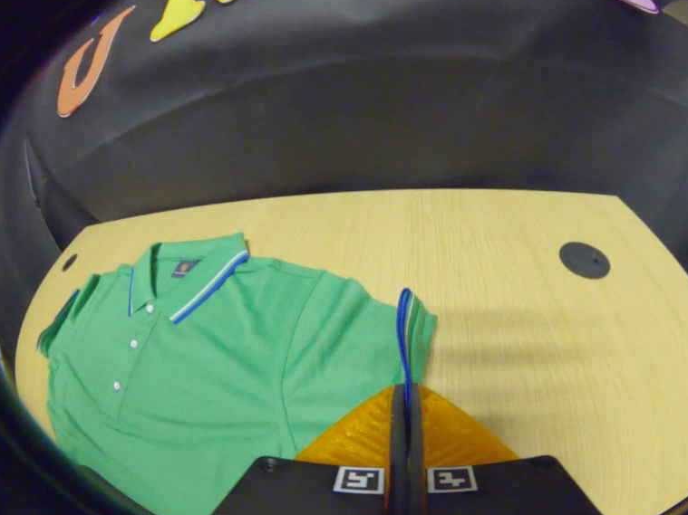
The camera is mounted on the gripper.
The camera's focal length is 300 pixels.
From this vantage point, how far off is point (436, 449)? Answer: ~0.077 metres
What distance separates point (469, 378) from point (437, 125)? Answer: ~0.287 metres
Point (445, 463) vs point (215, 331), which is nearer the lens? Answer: point (445, 463)
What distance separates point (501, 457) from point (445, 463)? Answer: ~0.020 metres
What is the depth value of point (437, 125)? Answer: ~0.280 metres
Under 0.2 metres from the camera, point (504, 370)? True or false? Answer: true
